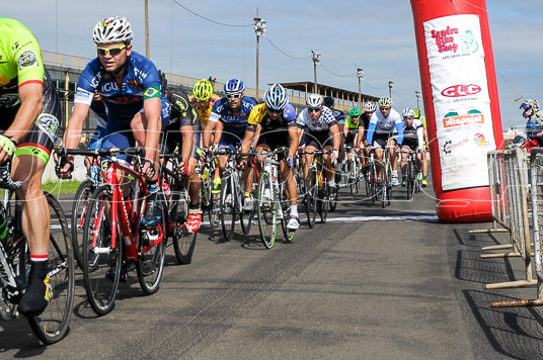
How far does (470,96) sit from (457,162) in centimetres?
95

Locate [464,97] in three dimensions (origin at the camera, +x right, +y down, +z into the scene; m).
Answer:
(2.74, -1.18, 10.76)

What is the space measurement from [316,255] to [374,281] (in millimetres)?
1726

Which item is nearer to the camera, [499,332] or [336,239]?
[499,332]

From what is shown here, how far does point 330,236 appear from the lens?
32.6 feet

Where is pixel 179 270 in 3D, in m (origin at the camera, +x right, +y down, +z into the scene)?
(-0.89, 0.87, 7.31)

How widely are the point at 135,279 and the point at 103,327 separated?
6.20 feet

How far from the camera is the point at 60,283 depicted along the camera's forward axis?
4718 mm

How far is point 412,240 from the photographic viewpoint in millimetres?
9247

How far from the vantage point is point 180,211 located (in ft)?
23.4

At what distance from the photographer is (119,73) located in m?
6.28

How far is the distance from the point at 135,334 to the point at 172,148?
4.49 meters

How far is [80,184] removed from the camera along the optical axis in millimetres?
5740

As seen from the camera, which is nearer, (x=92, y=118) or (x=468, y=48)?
(x=468, y=48)

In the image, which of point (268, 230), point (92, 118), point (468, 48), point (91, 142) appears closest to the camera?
point (91, 142)

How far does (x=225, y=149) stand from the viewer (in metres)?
9.20

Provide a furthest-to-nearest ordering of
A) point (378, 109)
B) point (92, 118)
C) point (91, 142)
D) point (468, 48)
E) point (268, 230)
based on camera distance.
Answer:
point (92, 118) > point (378, 109) > point (468, 48) > point (268, 230) > point (91, 142)

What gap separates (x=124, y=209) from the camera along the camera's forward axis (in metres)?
5.59

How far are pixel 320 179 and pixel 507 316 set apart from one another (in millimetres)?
7063

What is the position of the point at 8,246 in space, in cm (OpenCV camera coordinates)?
(-147, 37, 419)

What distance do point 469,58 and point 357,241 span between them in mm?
3379

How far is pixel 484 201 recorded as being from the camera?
10.7 m

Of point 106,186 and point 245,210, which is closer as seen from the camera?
point 106,186
